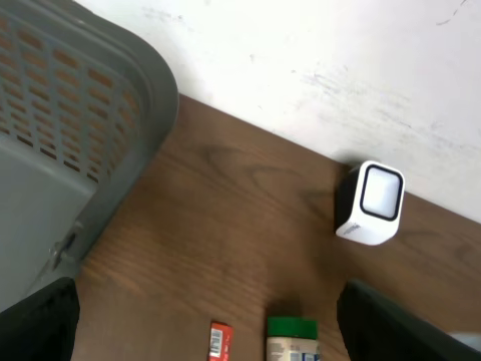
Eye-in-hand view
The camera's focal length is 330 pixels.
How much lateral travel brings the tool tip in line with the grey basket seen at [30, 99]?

I'd say 0.21 m to the left.

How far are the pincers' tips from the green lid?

Distance is 0.40 m.

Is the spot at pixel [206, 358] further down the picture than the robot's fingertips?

Yes.

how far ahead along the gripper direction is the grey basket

0.31 m more.

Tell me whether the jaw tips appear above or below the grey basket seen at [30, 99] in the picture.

The jaw tips appear below the grey basket seen at [30, 99] in the picture.

